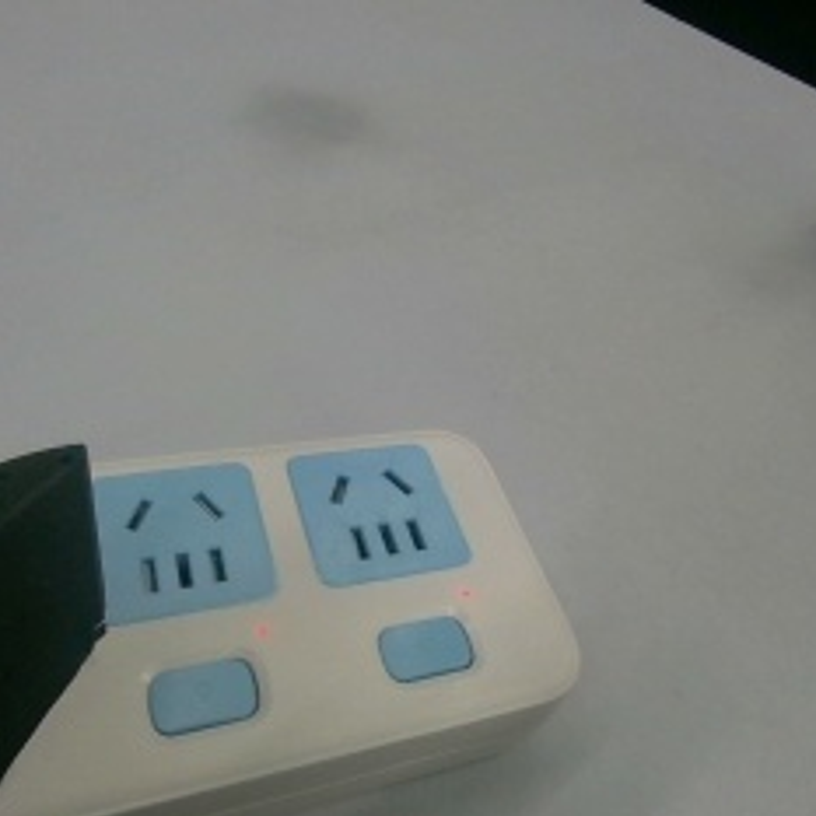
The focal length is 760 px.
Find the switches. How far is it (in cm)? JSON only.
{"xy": [201, 695], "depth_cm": 13.3}
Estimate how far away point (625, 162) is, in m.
0.383
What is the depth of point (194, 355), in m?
0.229
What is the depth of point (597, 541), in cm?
21.3
